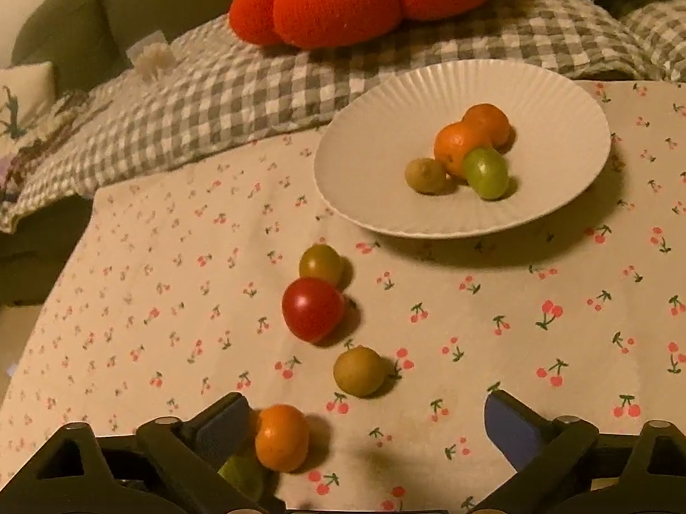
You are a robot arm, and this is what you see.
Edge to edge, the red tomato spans 4 cm.
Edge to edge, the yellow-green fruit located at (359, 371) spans 3 cm.
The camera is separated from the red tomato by 24 cm.
